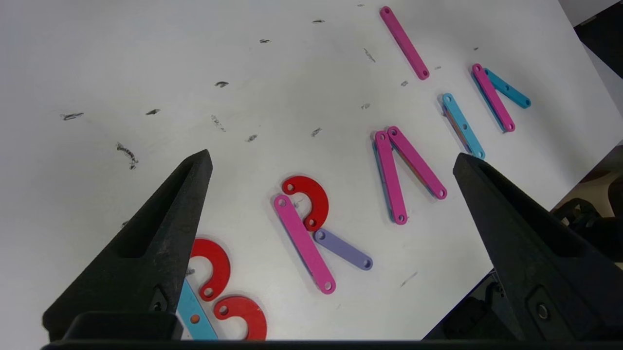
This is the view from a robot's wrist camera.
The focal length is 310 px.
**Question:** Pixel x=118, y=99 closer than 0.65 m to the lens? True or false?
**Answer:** True

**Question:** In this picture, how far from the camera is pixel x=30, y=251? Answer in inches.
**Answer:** Maybe 11.6 in.

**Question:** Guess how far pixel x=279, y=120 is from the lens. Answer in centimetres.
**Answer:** Approximately 40.1 cm.

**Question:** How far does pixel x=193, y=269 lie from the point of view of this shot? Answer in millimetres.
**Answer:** Estimated at 337 mm.

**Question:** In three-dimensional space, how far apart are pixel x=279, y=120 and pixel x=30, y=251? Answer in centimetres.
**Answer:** Approximately 28.7 cm.

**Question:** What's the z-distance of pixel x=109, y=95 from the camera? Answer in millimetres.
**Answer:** Looks like 343 mm.

